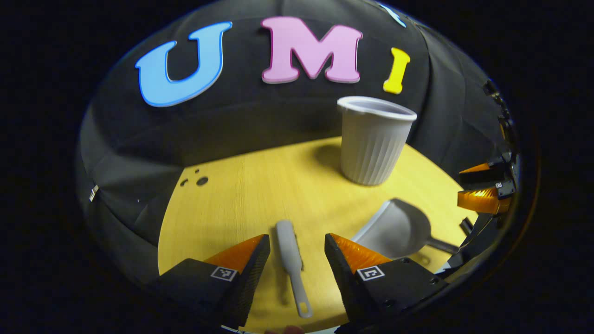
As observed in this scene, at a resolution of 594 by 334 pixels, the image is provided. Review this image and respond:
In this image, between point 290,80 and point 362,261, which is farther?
point 290,80

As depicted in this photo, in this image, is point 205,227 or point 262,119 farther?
point 262,119

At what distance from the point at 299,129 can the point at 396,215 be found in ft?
1.419

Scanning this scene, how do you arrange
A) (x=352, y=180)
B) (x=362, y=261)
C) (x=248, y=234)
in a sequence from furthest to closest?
(x=352, y=180), (x=248, y=234), (x=362, y=261)

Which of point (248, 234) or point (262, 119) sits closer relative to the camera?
point (248, 234)

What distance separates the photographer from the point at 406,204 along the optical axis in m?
0.321

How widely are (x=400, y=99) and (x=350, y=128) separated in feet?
1.471

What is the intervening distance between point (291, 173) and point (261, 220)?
0.192m

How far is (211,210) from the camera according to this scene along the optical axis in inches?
13.22

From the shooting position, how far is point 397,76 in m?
0.377

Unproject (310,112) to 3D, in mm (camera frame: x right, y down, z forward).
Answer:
(46, -212, 453)

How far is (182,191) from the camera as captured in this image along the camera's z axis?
0.383 metres

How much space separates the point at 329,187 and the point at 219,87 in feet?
1.411

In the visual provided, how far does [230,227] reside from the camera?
0.986 ft

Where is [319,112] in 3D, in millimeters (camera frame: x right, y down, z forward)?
(79, -218, 463)

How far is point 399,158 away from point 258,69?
0.607 meters

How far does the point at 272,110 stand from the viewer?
1.333ft

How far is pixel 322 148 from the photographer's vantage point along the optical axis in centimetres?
57.0

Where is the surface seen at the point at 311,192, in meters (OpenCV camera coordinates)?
(0.041, 0.069, 0.389)

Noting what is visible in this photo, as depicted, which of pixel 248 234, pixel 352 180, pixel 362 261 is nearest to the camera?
pixel 362 261

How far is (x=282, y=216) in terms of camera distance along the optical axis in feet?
1.080

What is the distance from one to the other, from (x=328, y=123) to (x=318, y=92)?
0.153 metres

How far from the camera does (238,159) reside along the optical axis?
1.720ft
